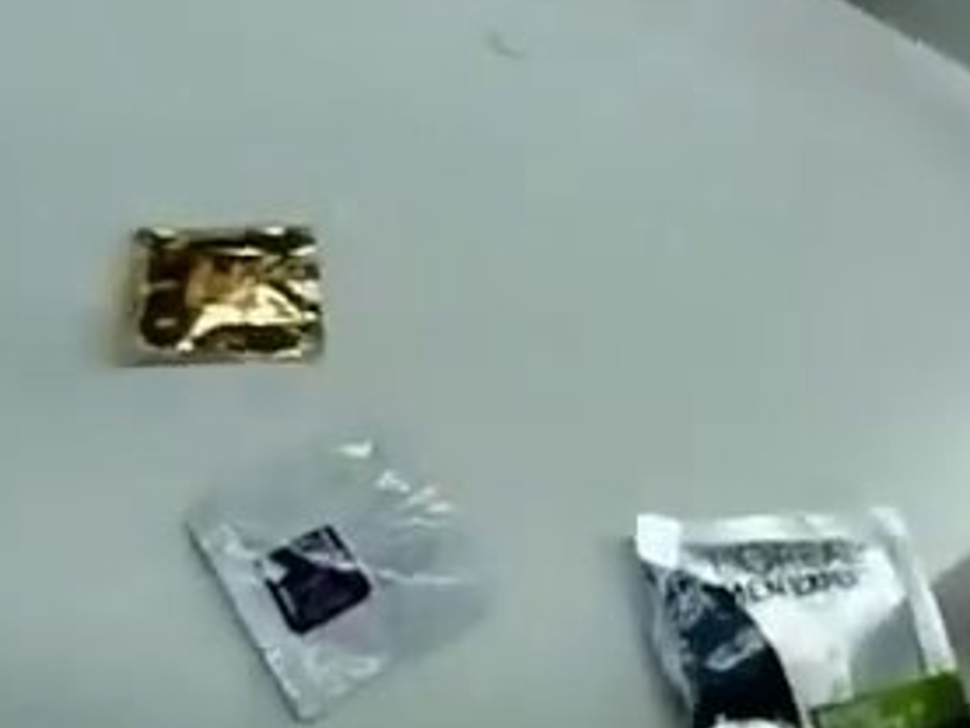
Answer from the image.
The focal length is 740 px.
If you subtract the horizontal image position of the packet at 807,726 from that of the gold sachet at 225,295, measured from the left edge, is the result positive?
No.
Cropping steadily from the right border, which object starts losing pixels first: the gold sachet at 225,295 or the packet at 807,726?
The packet.
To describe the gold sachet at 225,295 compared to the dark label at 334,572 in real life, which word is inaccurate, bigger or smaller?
Smaller.
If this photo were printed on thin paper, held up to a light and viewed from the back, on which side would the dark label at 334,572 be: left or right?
Right.
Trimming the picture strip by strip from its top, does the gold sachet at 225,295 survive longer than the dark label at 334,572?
No.
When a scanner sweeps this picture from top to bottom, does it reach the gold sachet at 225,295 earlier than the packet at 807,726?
Yes.
